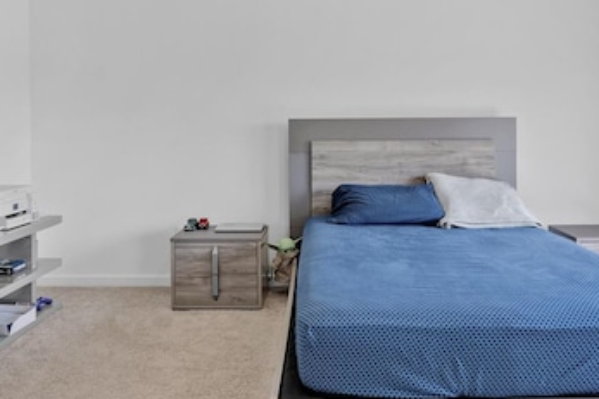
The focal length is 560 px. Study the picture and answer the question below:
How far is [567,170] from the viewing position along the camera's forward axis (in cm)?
420

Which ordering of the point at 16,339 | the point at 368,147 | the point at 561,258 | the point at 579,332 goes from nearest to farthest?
the point at 579,332 < the point at 561,258 < the point at 16,339 < the point at 368,147

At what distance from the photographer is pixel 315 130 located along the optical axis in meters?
4.16

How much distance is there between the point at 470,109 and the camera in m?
4.18

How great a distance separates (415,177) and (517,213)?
0.78 m

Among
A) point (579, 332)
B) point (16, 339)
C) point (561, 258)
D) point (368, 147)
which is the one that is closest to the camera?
point (579, 332)

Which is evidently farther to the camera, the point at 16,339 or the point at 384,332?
the point at 16,339

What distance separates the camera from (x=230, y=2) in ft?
13.7

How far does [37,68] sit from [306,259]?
2.85 m

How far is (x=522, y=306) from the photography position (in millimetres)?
2057

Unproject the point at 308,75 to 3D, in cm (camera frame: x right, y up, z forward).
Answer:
(7, 96, 422)

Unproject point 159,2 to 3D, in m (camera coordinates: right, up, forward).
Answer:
(-1.07, 1.52, 4.21)

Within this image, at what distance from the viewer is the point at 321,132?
13.6 feet

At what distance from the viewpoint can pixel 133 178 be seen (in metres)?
4.38

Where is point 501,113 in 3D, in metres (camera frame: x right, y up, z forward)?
(1.54, 0.66, 4.17)

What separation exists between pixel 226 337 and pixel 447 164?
1963mm

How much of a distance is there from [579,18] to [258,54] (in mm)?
2442

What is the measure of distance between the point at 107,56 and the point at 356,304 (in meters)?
3.15

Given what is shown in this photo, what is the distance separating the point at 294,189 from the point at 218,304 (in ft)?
3.22

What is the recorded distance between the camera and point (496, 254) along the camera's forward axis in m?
2.83

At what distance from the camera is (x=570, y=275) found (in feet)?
8.02

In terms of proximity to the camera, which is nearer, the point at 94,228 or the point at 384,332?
the point at 384,332

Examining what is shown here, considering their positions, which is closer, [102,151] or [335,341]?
[335,341]
